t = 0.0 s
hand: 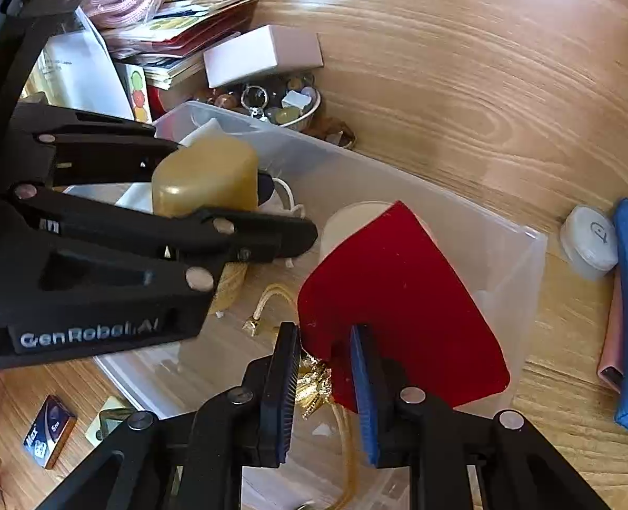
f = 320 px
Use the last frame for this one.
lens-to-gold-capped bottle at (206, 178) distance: 10 cm.
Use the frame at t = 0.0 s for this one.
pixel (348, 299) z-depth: 12 cm.
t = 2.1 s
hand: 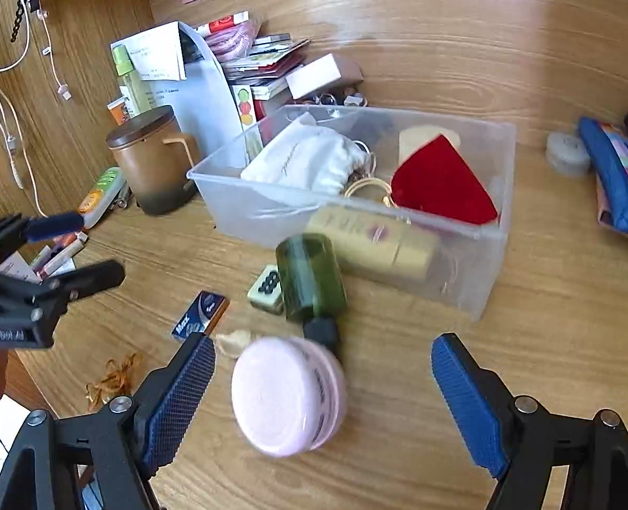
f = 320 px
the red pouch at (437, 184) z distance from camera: 23 cm.
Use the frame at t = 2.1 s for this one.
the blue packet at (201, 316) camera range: 24 cm.
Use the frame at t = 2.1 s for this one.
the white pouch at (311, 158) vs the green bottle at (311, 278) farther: The white pouch.
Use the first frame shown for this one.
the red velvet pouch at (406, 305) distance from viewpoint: 11 cm.
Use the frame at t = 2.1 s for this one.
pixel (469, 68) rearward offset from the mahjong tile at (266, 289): 8 cm.
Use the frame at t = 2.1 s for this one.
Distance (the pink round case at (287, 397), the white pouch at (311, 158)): 23 cm.
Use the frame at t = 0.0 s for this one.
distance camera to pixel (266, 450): 6 cm.
